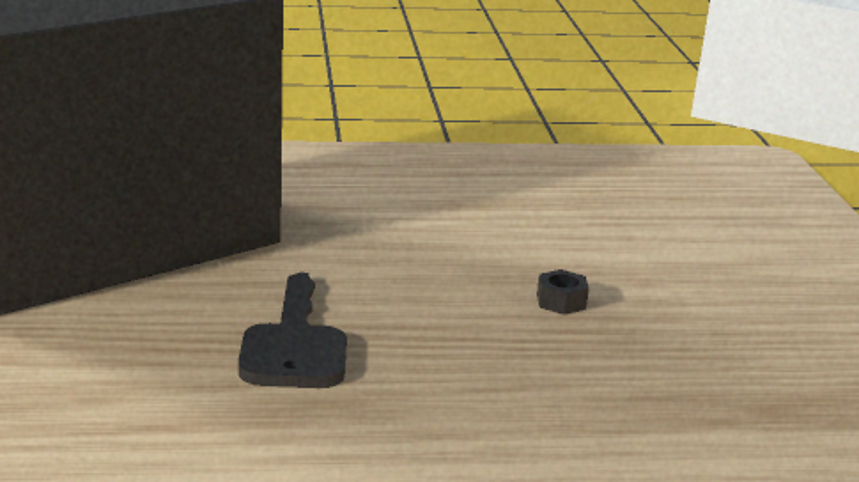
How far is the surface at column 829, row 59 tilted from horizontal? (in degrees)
90
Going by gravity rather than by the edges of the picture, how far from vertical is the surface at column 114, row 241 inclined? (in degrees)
0
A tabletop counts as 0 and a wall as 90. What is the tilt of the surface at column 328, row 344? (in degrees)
0
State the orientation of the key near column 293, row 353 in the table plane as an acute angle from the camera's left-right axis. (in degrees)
89
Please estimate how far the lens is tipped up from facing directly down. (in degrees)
66
